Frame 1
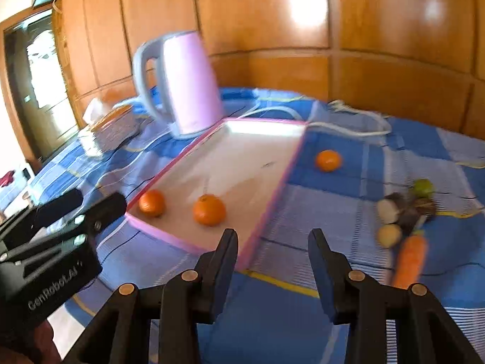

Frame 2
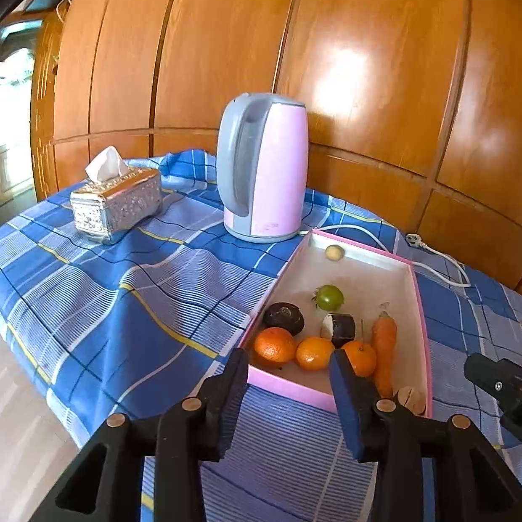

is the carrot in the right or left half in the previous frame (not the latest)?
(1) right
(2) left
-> 1
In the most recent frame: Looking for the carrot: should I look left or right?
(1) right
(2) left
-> 1
